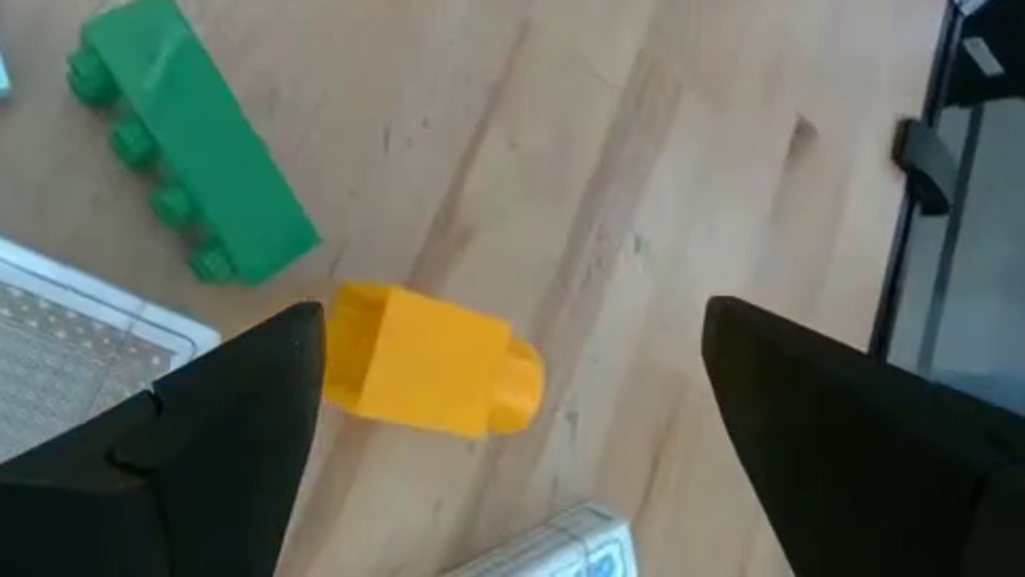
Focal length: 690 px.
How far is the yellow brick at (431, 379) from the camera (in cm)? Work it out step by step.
Actual size ≈ 3.1 cm
Opposite edges: (421, 428), (447, 301)
Size in pixels = sqrt((447 - 421)^2 + (428 - 301)^2) = 130 px
Depth = focal length * actual size / size in pixels = 690 * 3.1 / 130 = 16.5 cm
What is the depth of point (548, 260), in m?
0.229
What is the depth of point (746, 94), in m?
0.286
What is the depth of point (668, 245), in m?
0.257
